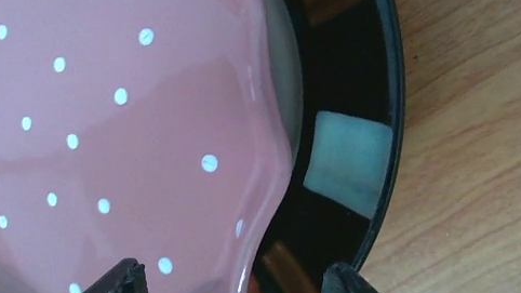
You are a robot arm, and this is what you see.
Is the target, the pink plate at x=92, y=119, left or right of where the fingers are?
a) left
b) right
a
Given the gripper's current pointing direction, how far ahead of the fingertips is the pink plate at x=92, y=119?
a) 8.2 cm
b) 4.3 cm
a
